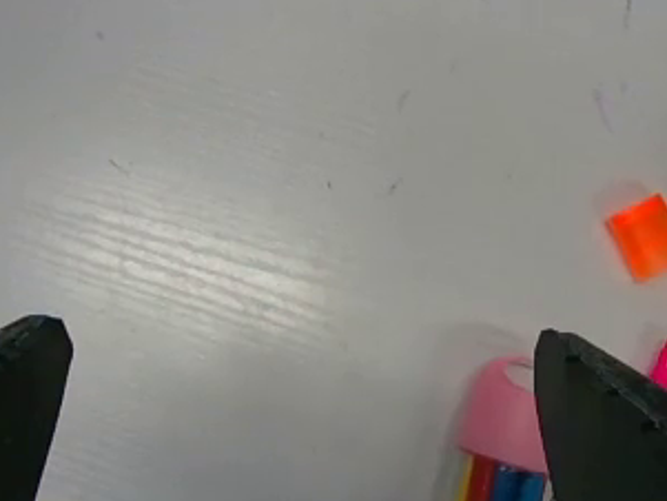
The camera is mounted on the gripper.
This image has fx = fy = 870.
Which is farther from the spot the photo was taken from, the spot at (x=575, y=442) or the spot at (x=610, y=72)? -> the spot at (x=610, y=72)
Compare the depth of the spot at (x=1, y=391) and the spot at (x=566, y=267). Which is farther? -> the spot at (x=566, y=267)
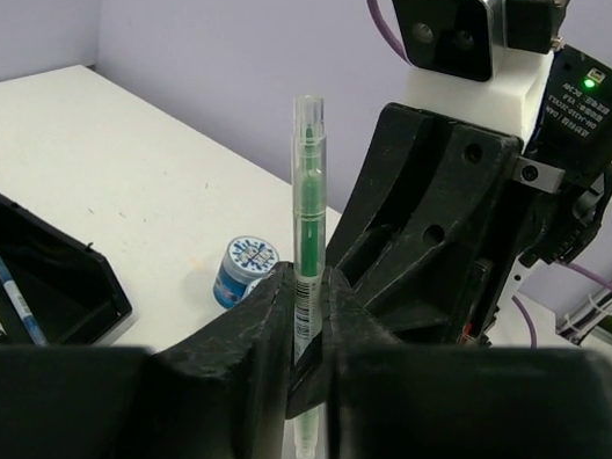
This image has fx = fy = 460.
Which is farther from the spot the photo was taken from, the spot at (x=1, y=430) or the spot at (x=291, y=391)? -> the spot at (x=291, y=391)
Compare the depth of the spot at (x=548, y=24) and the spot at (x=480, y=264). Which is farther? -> the spot at (x=480, y=264)
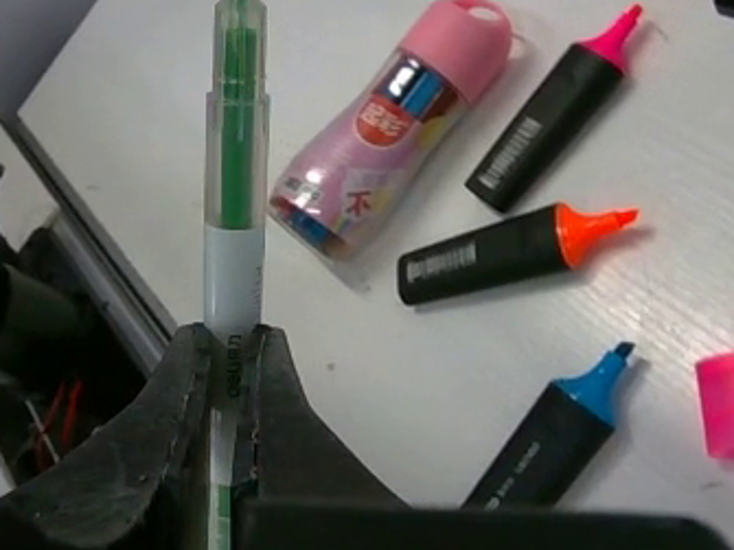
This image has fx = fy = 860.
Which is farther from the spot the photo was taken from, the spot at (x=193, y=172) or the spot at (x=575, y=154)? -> the spot at (x=193, y=172)
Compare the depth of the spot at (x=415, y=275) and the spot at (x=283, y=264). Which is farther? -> the spot at (x=283, y=264)
